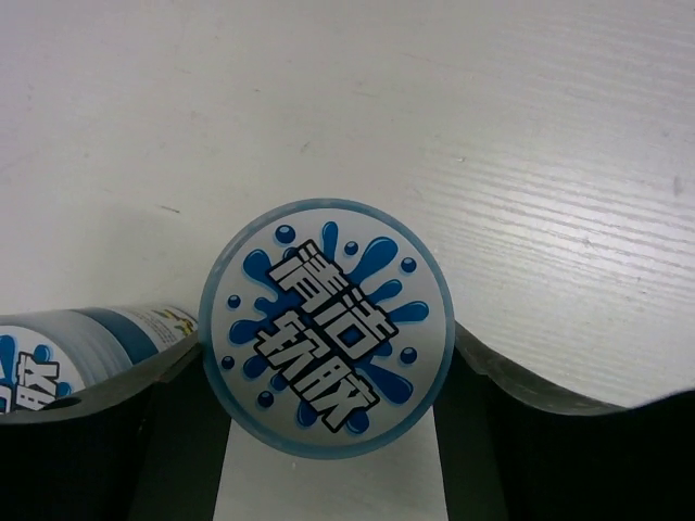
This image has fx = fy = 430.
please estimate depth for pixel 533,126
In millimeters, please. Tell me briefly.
The camera is separated from pixel 533,126 by 167 mm.

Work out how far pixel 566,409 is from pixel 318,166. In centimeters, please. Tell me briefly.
The straight-line distance between pixel 566,409 and pixel 318,166 is 14.1 cm.

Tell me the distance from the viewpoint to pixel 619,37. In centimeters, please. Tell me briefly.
The z-distance from the camera to pixel 619,37 is 16.3 cm.

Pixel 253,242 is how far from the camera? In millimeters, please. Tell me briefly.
Relative to the camera, pixel 253,242 sits at a depth of 108 mm.

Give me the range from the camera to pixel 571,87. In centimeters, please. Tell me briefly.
From where the picture was taken, pixel 571,87 is about 16.6 cm away.

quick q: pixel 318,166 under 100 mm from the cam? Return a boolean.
False

